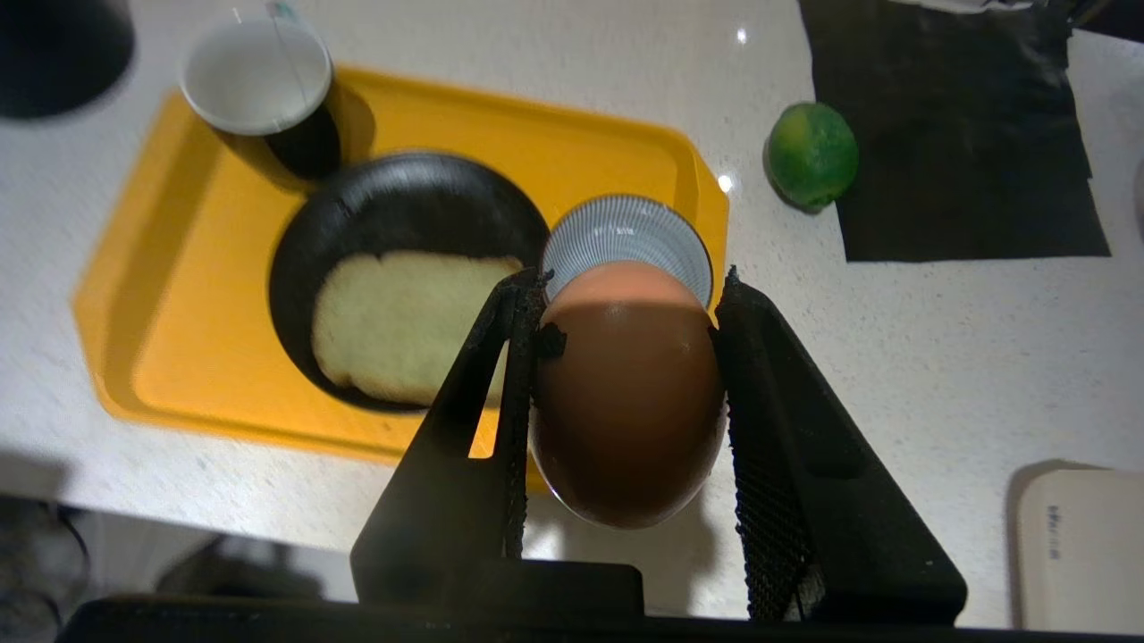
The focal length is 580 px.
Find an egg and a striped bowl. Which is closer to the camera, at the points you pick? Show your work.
Egg: pixel (625, 393), depth ≈ 10.9 cm
Striped bowl: pixel (591, 237), depth ≈ 40.4 cm
Comparison: 10.9 < 40.4
Answer: egg
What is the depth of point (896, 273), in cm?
47.7
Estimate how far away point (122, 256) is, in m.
0.388
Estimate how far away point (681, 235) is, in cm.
40.2
